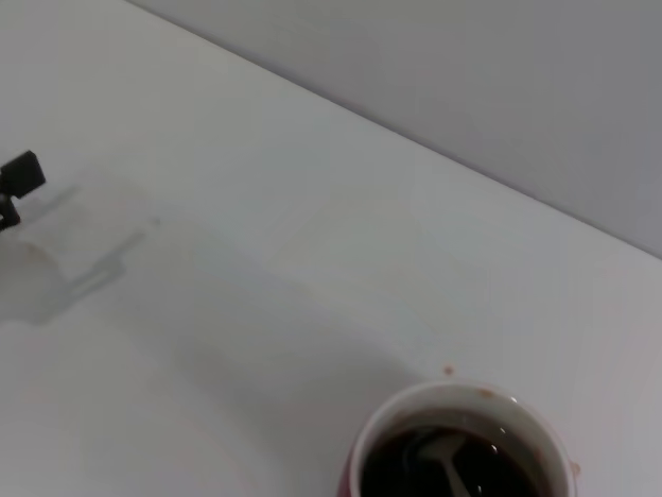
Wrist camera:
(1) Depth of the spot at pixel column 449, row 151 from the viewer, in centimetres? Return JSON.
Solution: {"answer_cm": 45.6}
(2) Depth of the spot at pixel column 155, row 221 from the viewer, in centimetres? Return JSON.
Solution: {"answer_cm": 42.8}
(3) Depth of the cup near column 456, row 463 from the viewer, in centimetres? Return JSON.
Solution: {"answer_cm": 27.2}
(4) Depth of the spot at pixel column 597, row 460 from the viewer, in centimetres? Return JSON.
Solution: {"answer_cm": 31.8}
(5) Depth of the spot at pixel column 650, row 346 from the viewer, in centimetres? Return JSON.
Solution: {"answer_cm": 35.9}
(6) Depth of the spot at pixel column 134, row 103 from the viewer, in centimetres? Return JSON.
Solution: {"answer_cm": 51.0}
